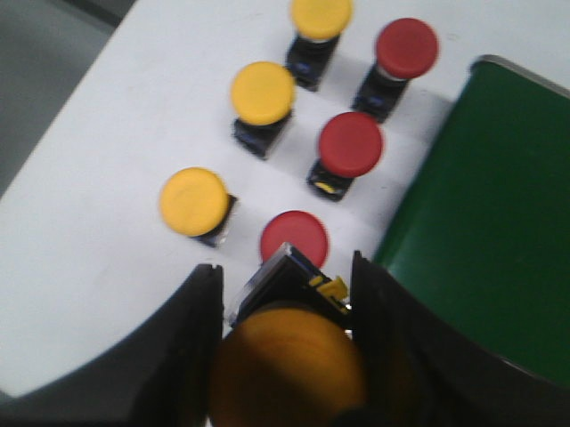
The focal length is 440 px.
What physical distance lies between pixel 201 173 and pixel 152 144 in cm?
10.0

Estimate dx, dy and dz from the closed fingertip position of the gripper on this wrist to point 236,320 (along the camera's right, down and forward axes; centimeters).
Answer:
(-1.4, 0.4, 1.3)

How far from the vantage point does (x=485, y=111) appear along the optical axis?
10.17 inches

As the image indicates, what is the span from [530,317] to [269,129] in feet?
0.60

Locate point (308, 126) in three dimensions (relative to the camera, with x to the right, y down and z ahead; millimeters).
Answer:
(17, -52, 331)

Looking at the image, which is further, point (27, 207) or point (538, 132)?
point (27, 207)

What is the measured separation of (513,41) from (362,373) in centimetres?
33.6

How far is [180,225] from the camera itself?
0.24 meters

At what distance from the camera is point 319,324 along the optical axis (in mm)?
98

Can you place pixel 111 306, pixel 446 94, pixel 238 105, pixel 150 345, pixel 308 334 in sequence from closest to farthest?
pixel 150 345, pixel 308 334, pixel 238 105, pixel 111 306, pixel 446 94

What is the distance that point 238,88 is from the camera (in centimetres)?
25.5

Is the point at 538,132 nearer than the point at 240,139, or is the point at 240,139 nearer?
the point at 538,132

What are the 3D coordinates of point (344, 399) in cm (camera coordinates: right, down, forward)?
(1.2, 4.1, 8.9)

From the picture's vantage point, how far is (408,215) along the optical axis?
9.79 inches

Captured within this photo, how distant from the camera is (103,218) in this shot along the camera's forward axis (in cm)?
31.6

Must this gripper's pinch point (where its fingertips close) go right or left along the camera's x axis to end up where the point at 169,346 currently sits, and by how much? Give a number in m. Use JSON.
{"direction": "left", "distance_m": 0.019}

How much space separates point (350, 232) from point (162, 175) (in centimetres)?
14.3

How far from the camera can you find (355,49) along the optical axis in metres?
0.34

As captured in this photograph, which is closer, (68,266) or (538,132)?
(538,132)

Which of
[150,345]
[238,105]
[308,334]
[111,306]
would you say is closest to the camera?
[150,345]

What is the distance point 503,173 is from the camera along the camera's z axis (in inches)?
9.91

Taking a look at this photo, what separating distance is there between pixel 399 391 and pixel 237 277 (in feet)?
0.79

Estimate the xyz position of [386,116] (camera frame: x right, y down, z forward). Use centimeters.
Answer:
(7.2, -5.7, 31.6)

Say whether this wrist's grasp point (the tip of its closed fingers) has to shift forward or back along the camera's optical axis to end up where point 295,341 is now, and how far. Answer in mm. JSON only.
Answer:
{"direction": "back", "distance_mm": 23}

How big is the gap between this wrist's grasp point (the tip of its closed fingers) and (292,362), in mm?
25

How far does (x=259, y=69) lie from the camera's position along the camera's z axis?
0.844ft

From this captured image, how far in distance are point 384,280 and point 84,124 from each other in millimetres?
296
